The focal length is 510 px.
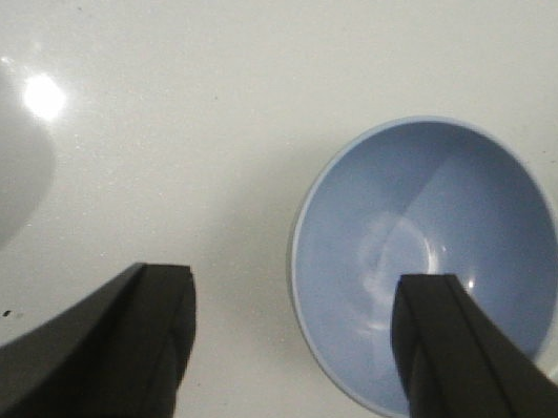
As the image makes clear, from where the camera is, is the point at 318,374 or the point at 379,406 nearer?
the point at 379,406

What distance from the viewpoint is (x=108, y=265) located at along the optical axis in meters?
0.302

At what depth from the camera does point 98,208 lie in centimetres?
30.4

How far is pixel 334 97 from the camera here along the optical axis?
303mm

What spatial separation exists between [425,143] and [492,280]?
0.277ft

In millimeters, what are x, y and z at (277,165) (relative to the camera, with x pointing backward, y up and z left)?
(-302, 26, 1)

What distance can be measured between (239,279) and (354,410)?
98mm

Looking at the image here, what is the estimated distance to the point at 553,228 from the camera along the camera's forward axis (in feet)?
0.795

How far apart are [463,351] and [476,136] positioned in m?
0.173

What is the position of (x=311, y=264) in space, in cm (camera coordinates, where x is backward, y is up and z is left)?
(-25.6, -2.7, -1.6)

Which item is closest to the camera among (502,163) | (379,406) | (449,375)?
(449,375)

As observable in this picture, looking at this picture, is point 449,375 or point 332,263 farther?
point 332,263

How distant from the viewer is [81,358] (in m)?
0.083

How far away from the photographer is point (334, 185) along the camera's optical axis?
0.251m

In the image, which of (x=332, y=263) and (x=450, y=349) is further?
(x=332, y=263)

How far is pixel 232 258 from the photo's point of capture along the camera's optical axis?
11.83 inches

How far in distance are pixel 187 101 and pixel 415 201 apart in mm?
144

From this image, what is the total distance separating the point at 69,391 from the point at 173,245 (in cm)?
22.5

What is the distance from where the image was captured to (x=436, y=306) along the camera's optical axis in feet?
0.326

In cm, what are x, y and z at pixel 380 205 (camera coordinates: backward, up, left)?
(-27.3, 0.2, -5.5)

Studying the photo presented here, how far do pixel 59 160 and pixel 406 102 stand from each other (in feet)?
0.675

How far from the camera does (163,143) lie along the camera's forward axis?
30.5 cm

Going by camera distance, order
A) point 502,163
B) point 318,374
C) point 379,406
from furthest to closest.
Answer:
point 318,374 > point 502,163 > point 379,406
